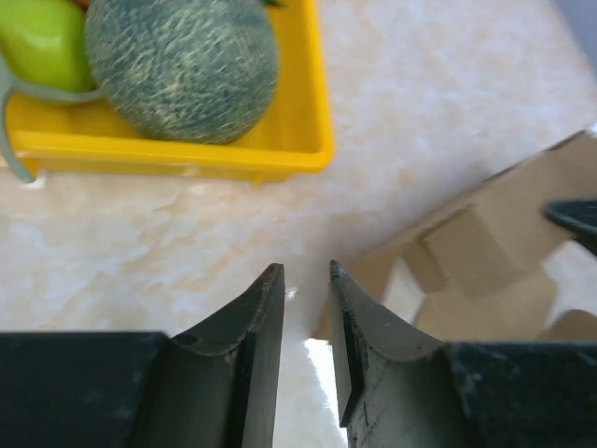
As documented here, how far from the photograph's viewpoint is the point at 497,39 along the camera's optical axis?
1.600 ft

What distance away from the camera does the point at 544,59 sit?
51.4 cm

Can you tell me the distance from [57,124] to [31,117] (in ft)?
0.053

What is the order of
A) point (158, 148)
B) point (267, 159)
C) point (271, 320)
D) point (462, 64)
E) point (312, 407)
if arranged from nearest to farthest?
point (271, 320) < point (158, 148) < point (267, 159) < point (312, 407) < point (462, 64)

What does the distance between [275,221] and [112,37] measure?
0.165m

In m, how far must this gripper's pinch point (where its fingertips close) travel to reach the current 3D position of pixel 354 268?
0.126

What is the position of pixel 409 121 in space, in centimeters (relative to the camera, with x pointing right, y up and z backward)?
(11.2, 10.9, -38.4)

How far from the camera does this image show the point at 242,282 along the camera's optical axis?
0.276 meters

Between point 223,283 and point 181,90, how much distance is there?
0.138 m

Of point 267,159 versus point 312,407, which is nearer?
point 267,159

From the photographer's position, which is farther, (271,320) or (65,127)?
(65,127)

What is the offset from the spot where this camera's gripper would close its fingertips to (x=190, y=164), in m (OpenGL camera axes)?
(-0.073, 0.057, -0.083)

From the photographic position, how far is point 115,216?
259mm

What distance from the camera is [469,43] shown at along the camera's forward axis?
1.521 feet

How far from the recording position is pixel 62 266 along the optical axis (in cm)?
23.9

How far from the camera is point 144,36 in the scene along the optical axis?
185 millimetres

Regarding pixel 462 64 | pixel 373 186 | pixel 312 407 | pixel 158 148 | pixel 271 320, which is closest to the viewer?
pixel 271 320

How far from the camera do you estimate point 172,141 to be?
0.226 meters

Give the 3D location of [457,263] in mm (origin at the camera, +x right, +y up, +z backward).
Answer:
(108, -27, -255)

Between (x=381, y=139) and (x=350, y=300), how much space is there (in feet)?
0.951

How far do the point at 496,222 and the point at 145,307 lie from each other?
0.803ft

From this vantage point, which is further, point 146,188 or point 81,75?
point 146,188

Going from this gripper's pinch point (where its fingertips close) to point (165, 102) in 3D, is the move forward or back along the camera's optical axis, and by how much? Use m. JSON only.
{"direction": "forward", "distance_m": 0.051}

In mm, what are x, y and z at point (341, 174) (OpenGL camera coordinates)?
(35, 46, -336)

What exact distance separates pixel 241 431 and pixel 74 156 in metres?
0.199

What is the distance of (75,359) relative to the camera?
0.108 feet

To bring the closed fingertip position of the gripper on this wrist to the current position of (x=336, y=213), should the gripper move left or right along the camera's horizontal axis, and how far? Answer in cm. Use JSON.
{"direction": "right", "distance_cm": 2.8}
